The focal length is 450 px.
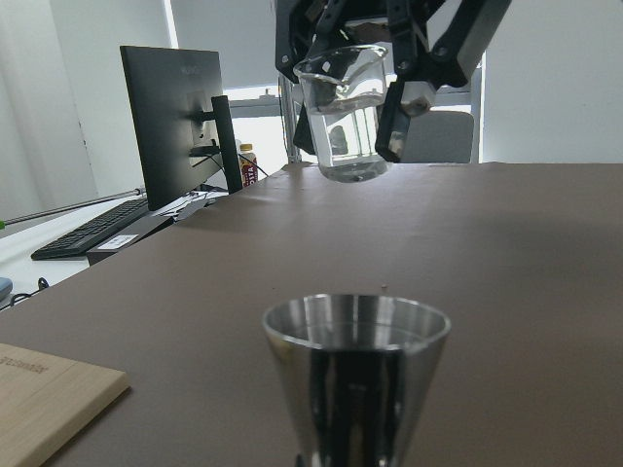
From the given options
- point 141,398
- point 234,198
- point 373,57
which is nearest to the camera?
point 373,57

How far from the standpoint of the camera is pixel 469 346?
45.5 cm

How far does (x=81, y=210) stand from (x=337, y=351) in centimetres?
154.2

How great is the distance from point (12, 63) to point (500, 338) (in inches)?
98.24

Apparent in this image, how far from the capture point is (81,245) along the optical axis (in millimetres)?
1081

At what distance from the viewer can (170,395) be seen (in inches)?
16.80

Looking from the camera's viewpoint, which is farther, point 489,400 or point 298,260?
point 298,260

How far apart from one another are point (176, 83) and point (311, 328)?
92.9 cm

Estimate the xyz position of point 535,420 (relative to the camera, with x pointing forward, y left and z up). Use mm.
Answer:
(357, -177, -146)

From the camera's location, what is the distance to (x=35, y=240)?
1.224 metres

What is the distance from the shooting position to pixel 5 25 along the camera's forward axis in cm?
207.1

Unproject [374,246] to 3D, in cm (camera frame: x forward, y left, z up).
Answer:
(72.5, -10.0, -1.7)

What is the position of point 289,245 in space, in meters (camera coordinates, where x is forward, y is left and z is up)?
(0.763, 0.038, -0.016)

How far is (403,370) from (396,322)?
0.074 metres

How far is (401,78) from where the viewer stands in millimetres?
220

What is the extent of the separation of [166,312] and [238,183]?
626 millimetres

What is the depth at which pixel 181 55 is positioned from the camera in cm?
105.2

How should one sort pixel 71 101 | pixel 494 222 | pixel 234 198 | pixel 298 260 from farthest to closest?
pixel 71 101, pixel 234 198, pixel 494 222, pixel 298 260

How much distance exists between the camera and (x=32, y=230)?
1.327 m

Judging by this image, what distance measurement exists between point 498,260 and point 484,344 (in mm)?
216

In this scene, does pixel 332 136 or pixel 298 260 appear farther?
pixel 298 260

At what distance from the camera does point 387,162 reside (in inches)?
9.26
